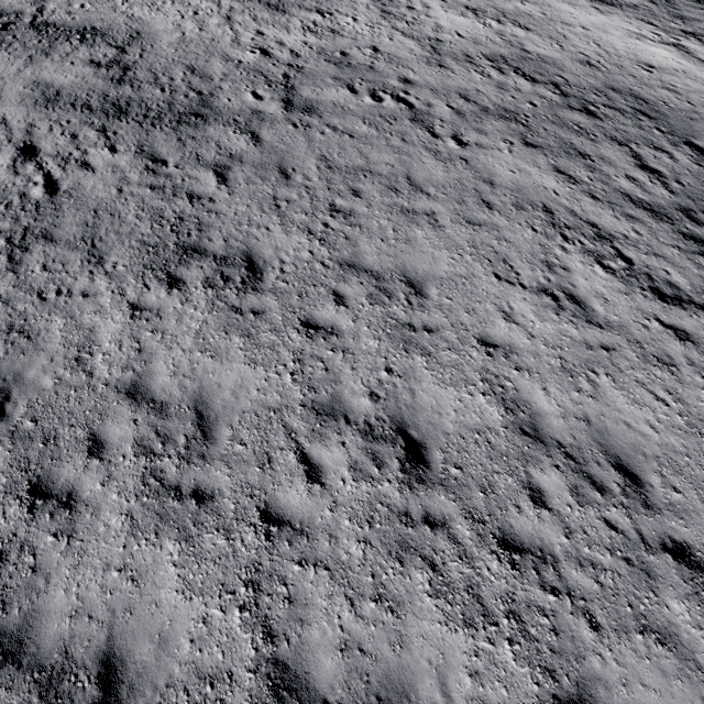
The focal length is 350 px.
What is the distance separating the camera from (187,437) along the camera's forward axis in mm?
6797

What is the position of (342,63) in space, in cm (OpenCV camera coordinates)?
(-40, -1236, 1506)

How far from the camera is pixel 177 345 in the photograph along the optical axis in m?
7.83

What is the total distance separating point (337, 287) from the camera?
8820 millimetres

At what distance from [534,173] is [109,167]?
13.5 m

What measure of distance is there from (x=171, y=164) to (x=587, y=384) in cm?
1319

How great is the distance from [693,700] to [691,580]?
5.30ft

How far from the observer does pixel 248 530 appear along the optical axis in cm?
600

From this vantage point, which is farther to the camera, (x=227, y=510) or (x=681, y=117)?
(x=681, y=117)

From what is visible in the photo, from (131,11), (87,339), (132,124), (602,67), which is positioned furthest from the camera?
(131,11)

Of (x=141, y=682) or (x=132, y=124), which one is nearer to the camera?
(x=141, y=682)

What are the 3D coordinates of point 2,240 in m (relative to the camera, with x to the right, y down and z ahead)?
(-9.16, -2.93, 9.23)

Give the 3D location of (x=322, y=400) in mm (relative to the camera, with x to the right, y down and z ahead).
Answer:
(-603, 1013, 7285)

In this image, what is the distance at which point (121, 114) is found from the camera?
40.9 feet

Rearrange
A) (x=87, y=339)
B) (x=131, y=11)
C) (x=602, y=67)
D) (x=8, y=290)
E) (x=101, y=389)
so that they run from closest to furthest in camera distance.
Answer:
1. (x=101, y=389)
2. (x=87, y=339)
3. (x=8, y=290)
4. (x=602, y=67)
5. (x=131, y=11)

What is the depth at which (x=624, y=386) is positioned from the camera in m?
7.70

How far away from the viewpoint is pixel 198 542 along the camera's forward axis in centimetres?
588

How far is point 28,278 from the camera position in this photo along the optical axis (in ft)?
28.3

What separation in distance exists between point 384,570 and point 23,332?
907 centimetres

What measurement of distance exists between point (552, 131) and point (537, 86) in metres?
3.44

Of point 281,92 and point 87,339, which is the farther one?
point 281,92

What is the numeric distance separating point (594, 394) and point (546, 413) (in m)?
1.26

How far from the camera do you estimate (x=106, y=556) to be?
5746 millimetres
